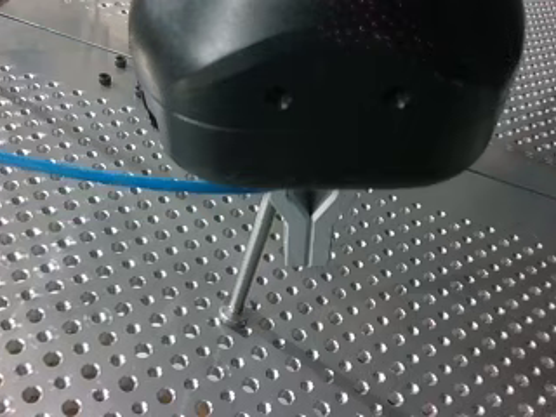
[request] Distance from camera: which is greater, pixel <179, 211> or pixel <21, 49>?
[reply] Pixel <21, 49>, by depth.
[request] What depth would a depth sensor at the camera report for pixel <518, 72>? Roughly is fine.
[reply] Depth: 63 centimeters.
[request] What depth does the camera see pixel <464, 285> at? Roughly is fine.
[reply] It's about 37 centimeters away.
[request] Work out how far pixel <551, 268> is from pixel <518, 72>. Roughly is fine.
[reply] Around 31 centimeters.
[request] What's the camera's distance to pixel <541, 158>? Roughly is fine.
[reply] Somewhere near 51 centimeters.
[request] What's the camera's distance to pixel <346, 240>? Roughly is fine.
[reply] About 37 centimeters from the camera.
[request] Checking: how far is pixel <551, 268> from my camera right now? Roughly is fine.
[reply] The depth is 40 centimeters.
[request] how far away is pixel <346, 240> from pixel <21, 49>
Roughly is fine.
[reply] The distance is about 31 centimeters.
